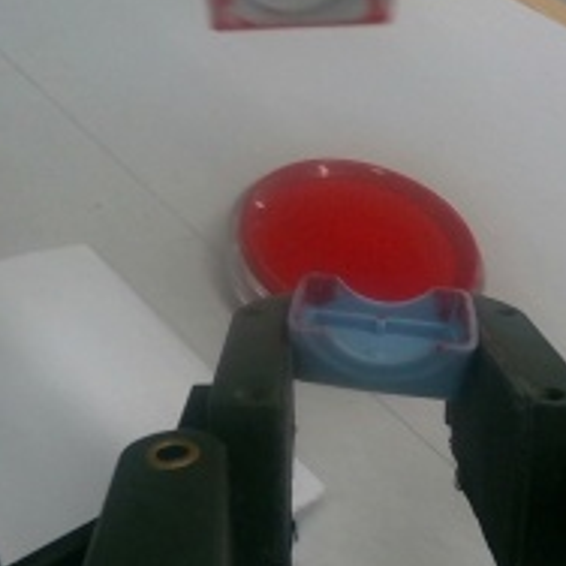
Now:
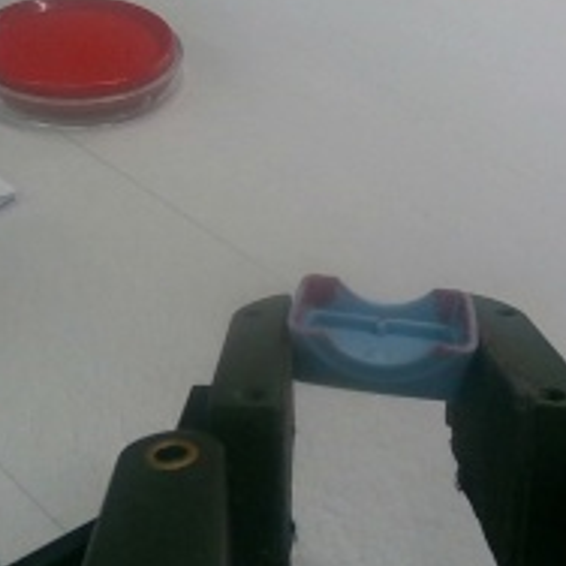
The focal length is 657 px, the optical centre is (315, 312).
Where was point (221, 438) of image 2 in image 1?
on the gripper
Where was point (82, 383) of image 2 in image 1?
out of view
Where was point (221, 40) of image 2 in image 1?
[490, 223]
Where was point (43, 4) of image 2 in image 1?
[303, 169]
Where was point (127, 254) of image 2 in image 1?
out of view
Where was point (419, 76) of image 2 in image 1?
out of view
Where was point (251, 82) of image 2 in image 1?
[540, 296]
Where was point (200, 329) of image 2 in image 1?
out of view
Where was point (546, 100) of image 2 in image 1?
out of view
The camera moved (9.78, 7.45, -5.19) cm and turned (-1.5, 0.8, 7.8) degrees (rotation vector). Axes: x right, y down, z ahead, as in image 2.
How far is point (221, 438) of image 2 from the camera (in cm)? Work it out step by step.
Same point in image 1: it moves with the camera, so can't triangulate
Estimated depth ≈ 6.4 cm
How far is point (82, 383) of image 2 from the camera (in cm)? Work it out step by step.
Same point in image 1: out of view, so can't triangulate
Estimated depth ≈ 16.7 cm
